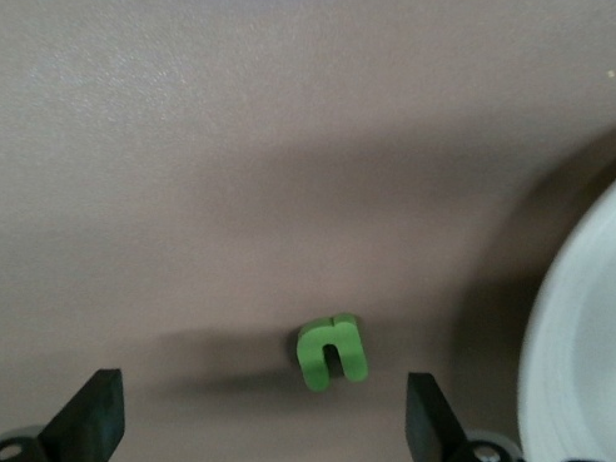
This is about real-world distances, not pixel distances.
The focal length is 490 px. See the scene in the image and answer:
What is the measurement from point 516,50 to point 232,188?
107 millimetres

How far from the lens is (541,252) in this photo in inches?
6.81

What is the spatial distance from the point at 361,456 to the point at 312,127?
12.9 cm

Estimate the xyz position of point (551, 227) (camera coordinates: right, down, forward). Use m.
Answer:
(0.085, -0.001, 0.171)

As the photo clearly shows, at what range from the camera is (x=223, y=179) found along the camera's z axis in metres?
0.170

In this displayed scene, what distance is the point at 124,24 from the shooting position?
0.521 ft

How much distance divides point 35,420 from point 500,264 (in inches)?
7.45

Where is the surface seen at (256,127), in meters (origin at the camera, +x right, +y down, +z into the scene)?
(-0.018, -0.036, 0.166)

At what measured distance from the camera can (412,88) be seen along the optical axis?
162 mm

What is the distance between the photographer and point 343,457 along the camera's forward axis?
0.639 ft

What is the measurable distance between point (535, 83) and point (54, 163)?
169 millimetres

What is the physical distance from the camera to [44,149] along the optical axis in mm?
169

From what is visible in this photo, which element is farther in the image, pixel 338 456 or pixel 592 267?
pixel 338 456

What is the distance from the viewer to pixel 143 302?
18.1 centimetres

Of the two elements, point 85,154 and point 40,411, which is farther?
point 40,411

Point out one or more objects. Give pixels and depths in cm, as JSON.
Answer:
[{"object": "beige plate", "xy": [547, 321], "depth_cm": 15.6}]

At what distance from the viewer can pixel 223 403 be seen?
7.49 inches
